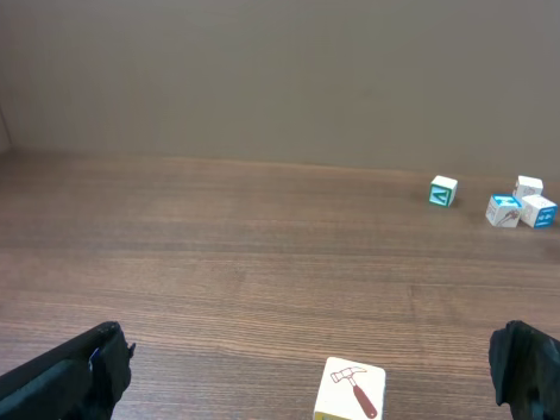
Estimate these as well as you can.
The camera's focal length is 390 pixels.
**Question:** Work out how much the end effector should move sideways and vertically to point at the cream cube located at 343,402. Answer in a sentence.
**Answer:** Go 1.3 cm right and 7.9 cm down.

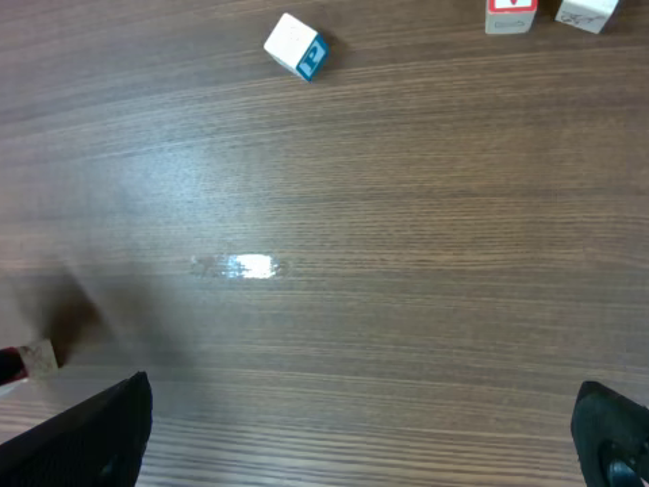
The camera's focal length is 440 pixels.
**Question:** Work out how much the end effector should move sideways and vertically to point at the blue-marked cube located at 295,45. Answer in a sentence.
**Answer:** Go 5.0 cm left and 6.9 cm up.

